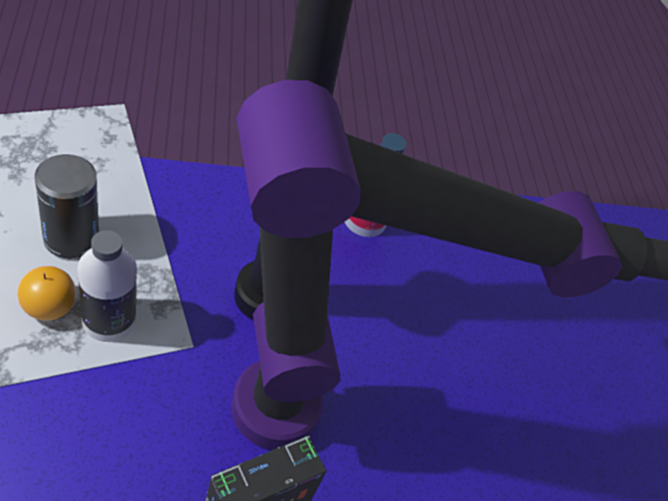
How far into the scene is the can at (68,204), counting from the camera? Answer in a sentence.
The range from the camera to the can at (68,204) is 34.1 inches.

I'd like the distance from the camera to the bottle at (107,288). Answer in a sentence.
The camera sees the bottle at (107,288) at a depth of 32.1 inches.

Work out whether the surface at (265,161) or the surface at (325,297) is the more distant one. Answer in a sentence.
Measured from the camera, the farther of the surface at (265,161) and the surface at (325,297) is the surface at (325,297).

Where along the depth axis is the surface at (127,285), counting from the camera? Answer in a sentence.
Measured from the camera, the surface at (127,285) is 32.5 inches away.

